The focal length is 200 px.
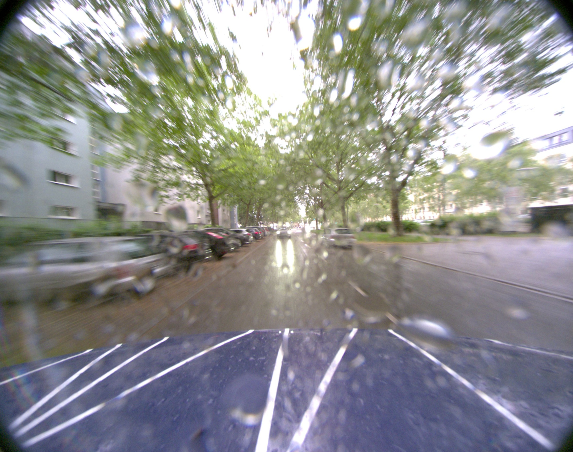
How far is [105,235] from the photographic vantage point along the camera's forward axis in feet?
45.3

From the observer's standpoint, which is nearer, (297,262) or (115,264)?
(115,264)

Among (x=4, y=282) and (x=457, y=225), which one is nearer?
(x=4, y=282)

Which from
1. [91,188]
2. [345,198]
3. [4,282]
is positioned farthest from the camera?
[345,198]

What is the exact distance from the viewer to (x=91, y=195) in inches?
729

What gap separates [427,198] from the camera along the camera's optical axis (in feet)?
136

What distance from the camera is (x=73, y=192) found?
16.9 metres

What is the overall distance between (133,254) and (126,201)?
75.6ft

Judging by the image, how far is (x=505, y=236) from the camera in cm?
1286

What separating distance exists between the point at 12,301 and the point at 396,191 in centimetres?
1956

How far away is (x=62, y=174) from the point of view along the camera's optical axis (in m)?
16.4

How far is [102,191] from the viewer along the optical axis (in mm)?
22014

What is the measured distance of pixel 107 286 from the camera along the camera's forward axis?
399 centimetres

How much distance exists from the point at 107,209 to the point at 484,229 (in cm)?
3597

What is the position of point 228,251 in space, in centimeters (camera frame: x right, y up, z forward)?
(-283, -111, 960)

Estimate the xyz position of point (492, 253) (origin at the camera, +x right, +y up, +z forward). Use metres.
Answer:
(8.54, -1.06, 8.39)

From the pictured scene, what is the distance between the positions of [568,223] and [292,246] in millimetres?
17320

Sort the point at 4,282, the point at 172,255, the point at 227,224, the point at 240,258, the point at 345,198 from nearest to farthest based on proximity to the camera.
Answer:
the point at 4,282, the point at 172,255, the point at 240,258, the point at 345,198, the point at 227,224

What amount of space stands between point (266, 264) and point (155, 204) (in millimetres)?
24056

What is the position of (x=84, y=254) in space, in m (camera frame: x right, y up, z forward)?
(-4.28, -0.55, 4.25)

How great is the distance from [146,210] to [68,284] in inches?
914

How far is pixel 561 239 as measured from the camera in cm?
1035

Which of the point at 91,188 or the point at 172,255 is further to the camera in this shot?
the point at 91,188
